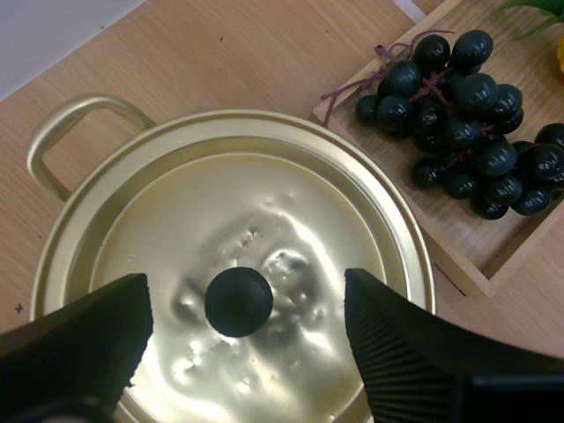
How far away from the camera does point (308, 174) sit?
0.532 ft

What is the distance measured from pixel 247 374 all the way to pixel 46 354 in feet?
0.29

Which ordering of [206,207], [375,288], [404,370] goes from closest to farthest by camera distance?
[404,370], [375,288], [206,207]

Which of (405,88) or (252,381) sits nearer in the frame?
(252,381)

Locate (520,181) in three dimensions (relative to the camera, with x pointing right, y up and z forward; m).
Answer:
(0.134, 0.017, 0.196)

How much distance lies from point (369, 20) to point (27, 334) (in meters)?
0.28

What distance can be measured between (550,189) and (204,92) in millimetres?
230

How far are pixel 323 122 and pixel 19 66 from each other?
208 mm

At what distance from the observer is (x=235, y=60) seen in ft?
0.82

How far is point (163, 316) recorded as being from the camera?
0.14m

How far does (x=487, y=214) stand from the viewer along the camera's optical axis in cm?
21.9

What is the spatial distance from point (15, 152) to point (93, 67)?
7.8cm

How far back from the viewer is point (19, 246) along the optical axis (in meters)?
0.21

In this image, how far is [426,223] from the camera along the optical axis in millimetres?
212

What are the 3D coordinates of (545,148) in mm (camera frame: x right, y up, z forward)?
(144, 35, 190)

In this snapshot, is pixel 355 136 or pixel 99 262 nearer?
pixel 99 262

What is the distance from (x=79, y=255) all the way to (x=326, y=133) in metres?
0.12

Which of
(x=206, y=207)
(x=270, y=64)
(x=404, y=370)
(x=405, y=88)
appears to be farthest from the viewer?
(x=270, y=64)

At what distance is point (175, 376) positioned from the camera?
139 millimetres

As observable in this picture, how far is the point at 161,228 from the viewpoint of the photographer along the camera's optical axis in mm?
151

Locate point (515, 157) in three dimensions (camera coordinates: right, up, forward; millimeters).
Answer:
(125, 29, 187)

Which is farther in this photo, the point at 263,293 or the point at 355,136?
the point at 355,136

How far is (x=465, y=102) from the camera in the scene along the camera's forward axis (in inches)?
7.16
